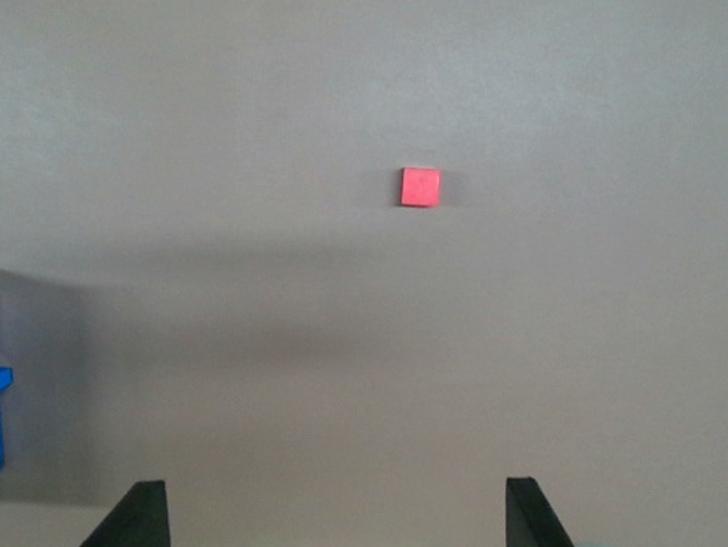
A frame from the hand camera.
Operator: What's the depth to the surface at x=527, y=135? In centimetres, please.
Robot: 57.5 centimetres.
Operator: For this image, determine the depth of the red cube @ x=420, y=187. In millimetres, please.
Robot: 558 millimetres.
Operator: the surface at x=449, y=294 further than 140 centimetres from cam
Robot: No.
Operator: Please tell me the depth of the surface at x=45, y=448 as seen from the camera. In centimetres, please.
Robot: 66.0 centimetres.
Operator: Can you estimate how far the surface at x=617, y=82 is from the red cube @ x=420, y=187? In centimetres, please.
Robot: 22.3 centimetres.
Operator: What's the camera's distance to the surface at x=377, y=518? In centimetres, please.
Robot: 66.4 centimetres.
